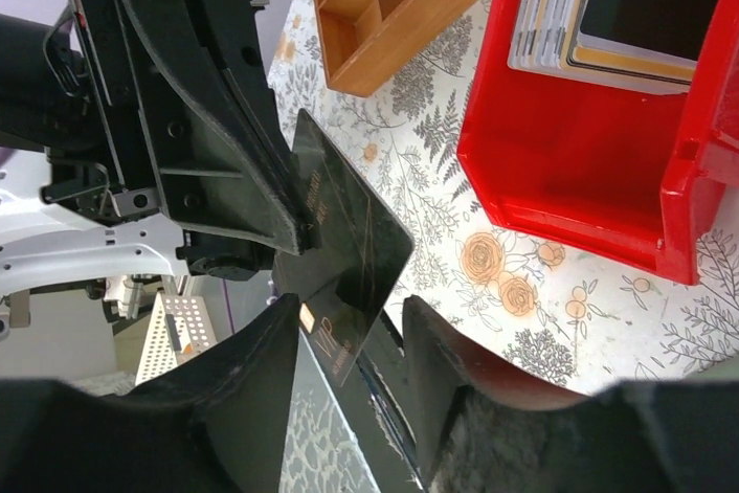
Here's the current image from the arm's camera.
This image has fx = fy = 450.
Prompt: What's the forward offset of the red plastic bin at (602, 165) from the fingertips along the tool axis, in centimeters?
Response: About 13.1 cm

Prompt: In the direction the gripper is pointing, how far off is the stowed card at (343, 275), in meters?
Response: About 0.006 m

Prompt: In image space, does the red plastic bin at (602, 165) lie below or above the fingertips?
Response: Above

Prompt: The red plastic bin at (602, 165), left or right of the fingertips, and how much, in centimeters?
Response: Right by 15.2 cm

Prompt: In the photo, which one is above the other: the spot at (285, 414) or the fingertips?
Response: The fingertips

